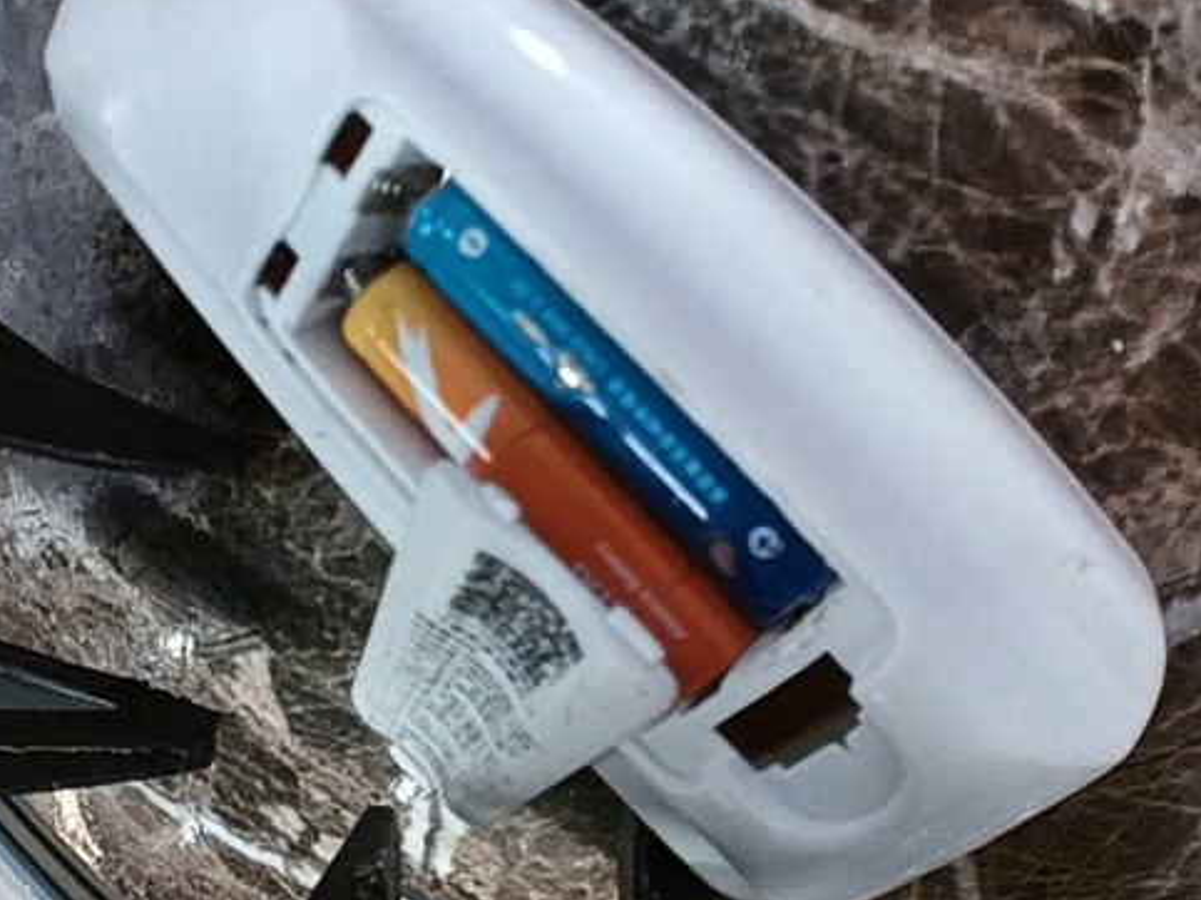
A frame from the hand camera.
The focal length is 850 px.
* **approx. length of the orange battery @ (406, 331):** 41 mm
* **point-to-point distance the blue battery @ (583, 371)–the orange battery @ (406, 331):** 16 mm
